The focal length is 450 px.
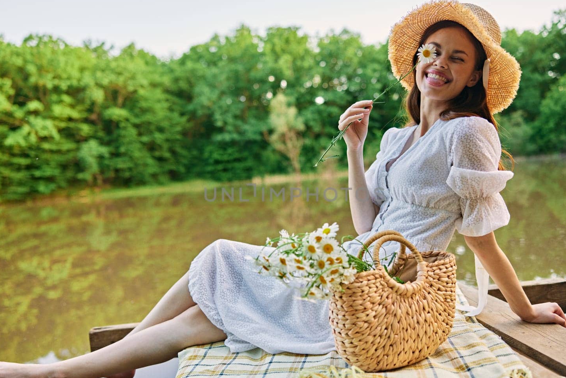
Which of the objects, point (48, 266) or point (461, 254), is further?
point (48, 266)

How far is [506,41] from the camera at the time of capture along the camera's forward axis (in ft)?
58.1

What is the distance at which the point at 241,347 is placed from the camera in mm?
1244

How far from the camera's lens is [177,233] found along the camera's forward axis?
204 inches

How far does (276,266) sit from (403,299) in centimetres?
29

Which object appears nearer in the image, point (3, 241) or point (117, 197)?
point (3, 241)

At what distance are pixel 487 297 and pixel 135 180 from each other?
52.0ft

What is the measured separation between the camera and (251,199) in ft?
29.7

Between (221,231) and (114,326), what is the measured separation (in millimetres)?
3314

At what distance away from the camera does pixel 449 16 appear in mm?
1252

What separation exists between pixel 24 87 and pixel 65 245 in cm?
1152

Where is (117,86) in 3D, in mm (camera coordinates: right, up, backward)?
(-5881, 3635, -16216)

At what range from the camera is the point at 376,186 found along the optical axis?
147cm

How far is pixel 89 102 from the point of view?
15.4 m

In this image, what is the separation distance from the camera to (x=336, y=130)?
55.7 feet

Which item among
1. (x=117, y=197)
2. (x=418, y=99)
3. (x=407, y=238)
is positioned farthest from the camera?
(x=117, y=197)

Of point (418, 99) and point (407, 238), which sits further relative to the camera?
point (418, 99)

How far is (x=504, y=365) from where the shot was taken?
103cm

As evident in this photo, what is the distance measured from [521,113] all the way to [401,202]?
689 inches

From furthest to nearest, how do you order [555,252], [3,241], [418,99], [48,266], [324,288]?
[3,241] > [48,266] > [555,252] > [418,99] > [324,288]

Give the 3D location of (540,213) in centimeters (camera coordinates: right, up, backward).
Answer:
(266, -25, -460)

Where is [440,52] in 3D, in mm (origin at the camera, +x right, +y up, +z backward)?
(451, 389, -1284)

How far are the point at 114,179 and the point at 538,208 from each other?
14.2m
